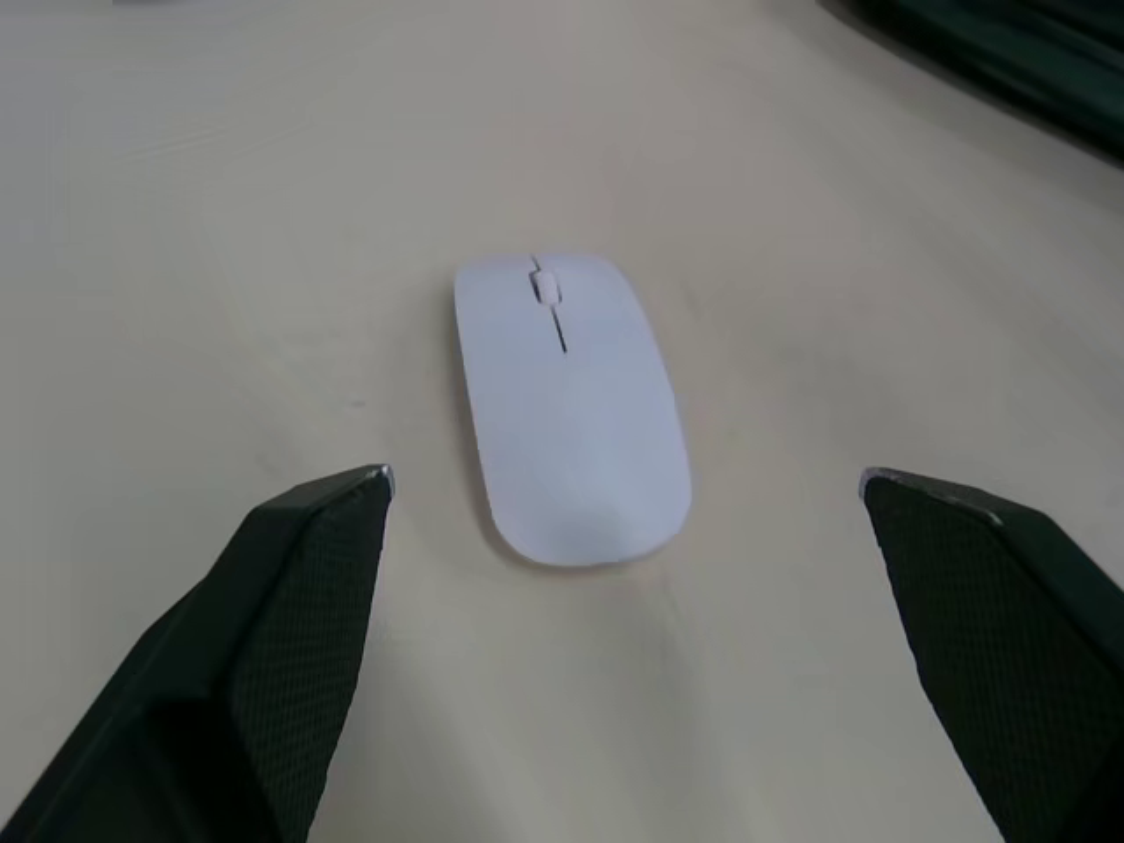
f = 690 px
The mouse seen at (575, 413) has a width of 5.5 centimetres.
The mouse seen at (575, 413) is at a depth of 19.0 centimetres.
